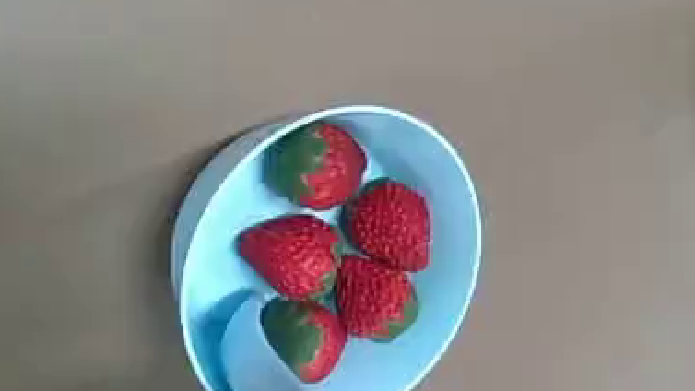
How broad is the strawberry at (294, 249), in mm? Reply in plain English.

To fit around the strawberry at (294, 249), the fingers should spread 35 millimeters.

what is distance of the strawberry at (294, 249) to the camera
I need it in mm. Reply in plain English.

The strawberry at (294, 249) has a depth from the camera of 253 millimeters.

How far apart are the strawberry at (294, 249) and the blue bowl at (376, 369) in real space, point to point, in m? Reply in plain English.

The distance separating the strawberry at (294, 249) and the blue bowl at (376, 369) is roughly 0.062 meters.

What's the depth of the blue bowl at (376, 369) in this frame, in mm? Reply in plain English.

From where the picture was taken, the blue bowl at (376, 369) is about 281 millimeters away.

